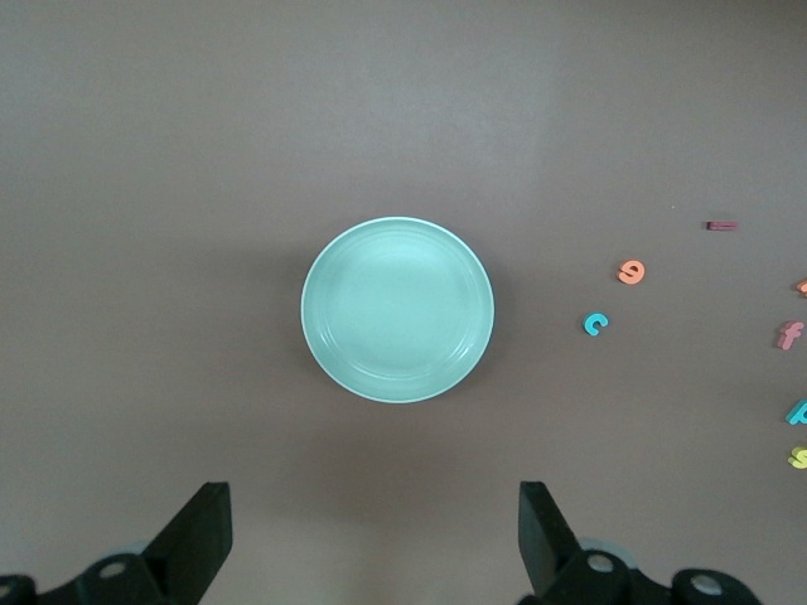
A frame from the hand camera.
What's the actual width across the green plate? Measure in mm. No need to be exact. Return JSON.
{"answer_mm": 196}
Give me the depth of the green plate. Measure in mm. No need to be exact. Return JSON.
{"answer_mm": 519}
